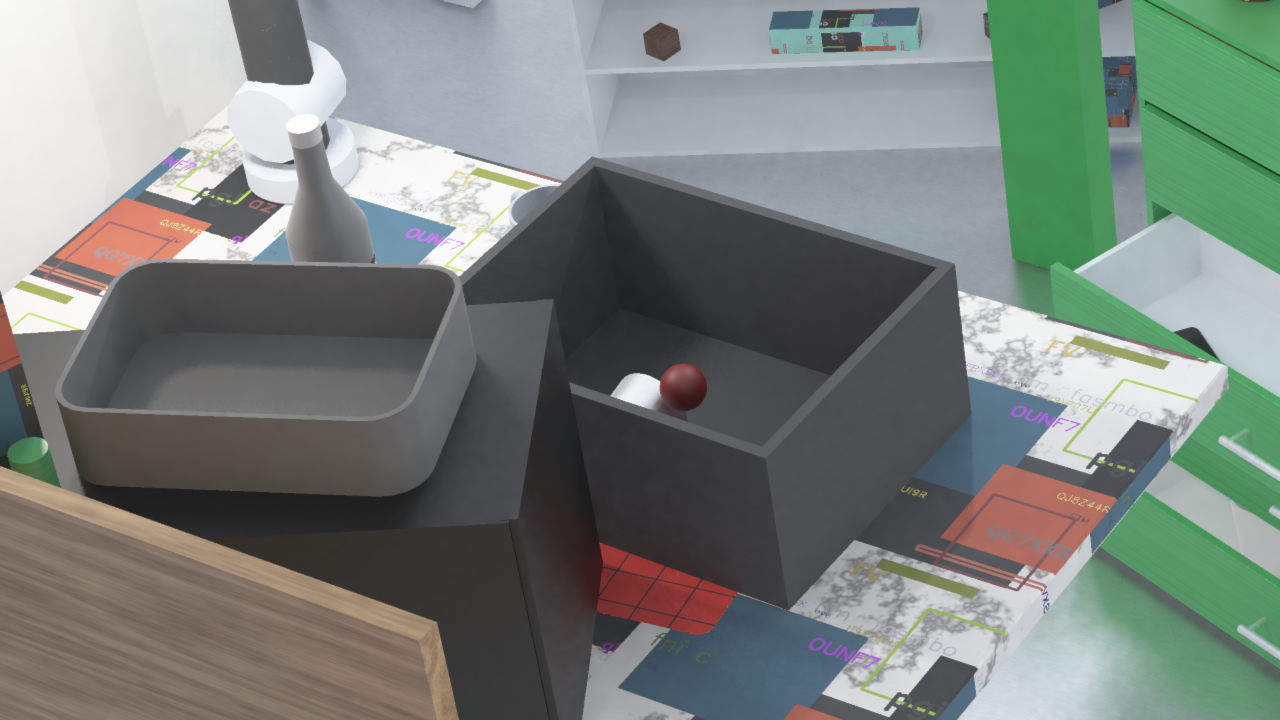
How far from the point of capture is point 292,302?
3.289m

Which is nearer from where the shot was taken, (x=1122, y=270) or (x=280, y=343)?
(x=280, y=343)

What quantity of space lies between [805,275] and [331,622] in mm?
1063

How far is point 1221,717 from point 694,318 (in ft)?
3.786

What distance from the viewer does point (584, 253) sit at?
3697mm

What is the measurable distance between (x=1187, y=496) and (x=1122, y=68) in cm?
87.4

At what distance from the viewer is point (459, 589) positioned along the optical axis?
10.255ft

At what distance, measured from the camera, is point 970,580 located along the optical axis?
133.65 inches

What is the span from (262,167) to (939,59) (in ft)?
5.568

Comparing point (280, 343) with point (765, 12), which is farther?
point (765, 12)

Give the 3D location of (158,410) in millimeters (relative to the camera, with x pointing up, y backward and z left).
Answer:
(-40, -3129, 382)

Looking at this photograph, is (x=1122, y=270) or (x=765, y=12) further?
(x=765, y=12)

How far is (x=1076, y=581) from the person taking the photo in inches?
188.80

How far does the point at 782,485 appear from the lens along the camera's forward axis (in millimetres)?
3328

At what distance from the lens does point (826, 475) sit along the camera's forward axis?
338.6 centimetres

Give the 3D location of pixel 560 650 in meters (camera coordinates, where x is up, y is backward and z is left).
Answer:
(-0.239, -3.236, 0.065)

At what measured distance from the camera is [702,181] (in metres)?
5.581
